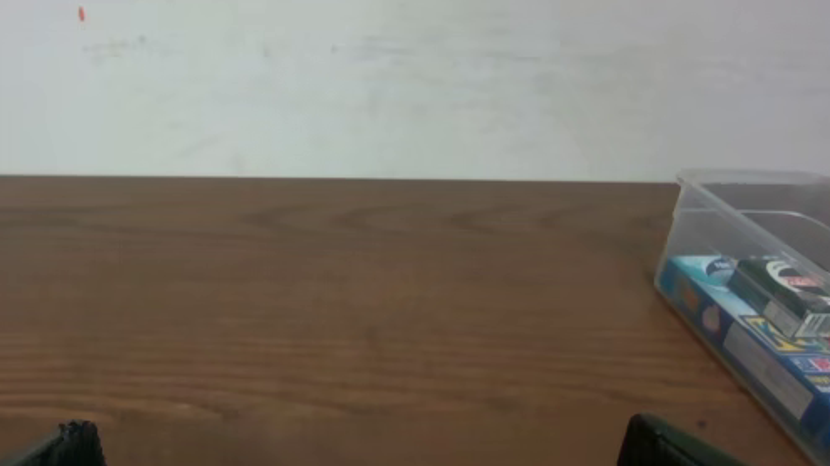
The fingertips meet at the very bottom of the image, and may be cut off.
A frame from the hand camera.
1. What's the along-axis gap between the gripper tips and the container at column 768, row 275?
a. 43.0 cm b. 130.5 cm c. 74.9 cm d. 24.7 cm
d
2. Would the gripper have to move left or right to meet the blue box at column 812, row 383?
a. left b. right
b
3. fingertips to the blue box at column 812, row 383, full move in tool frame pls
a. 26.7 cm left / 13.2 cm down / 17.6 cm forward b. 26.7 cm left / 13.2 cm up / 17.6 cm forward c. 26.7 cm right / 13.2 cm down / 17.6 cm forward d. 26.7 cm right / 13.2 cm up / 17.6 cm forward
c
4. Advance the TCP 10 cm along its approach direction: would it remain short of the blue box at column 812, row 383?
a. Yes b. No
a
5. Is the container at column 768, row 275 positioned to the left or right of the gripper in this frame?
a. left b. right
b
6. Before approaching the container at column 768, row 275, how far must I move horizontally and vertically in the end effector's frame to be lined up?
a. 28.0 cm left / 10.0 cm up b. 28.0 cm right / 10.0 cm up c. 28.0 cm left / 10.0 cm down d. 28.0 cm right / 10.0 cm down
d
